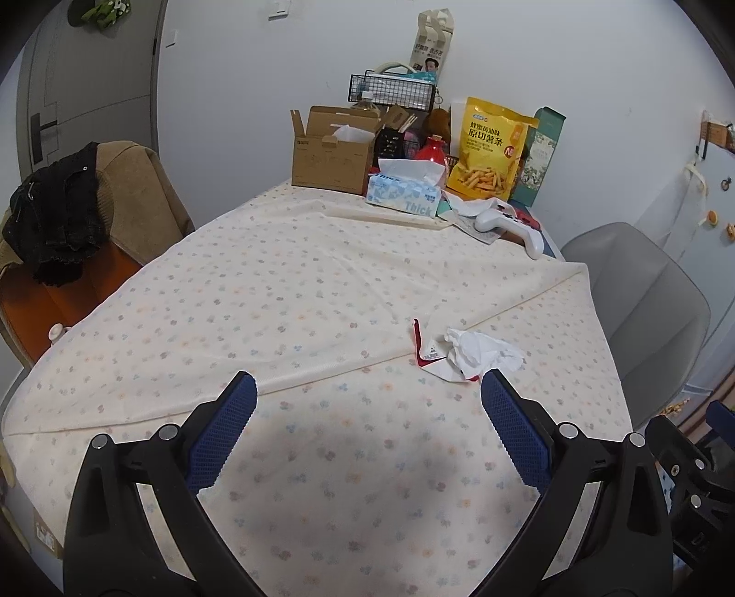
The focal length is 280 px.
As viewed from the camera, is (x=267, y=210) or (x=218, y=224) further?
(x=267, y=210)

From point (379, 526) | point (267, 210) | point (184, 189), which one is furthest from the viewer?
point (184, 189)

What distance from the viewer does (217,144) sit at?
104.2cm

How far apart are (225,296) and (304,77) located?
955 millimetres

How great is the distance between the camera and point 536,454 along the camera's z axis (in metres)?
0.062

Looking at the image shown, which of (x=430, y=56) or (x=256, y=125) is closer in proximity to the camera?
(x=430, y=56)

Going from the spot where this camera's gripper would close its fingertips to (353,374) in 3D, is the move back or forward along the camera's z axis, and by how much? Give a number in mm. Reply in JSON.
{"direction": "forward", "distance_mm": 117}

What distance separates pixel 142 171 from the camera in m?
0.367

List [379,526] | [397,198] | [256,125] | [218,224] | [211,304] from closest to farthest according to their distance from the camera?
[379,526]
[211,304]
[218,224]
[397,198]
[256,125]

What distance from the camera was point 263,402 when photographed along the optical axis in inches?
8.31

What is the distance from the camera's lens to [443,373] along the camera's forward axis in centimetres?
25.6

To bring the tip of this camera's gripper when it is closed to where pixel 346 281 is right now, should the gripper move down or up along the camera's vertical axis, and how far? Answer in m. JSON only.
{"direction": "up", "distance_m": 0.050}

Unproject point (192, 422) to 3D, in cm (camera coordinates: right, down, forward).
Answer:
(-5.5, 4.0, 6.9)

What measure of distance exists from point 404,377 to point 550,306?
29.3 centimetres

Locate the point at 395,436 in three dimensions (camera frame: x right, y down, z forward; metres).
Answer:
(0.023, 0.114, 0.207)

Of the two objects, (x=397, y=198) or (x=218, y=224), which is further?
(x=397, y=198)

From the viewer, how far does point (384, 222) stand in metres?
0.486

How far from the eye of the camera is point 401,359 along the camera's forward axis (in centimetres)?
26.9

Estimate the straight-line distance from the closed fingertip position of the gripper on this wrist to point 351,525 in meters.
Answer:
0.126

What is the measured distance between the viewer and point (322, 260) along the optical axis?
1.226ft

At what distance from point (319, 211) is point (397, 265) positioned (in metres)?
0.174

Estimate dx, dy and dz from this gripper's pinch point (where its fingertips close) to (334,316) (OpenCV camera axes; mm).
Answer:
(-34, -12, 167)

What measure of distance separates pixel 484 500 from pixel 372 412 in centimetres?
12.4

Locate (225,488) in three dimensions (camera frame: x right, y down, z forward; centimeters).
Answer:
(-10.2, 13.9, 14.9)

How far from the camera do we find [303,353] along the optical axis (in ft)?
0.827

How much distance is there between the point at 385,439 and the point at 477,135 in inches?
29.76

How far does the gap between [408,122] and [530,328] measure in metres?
0.684
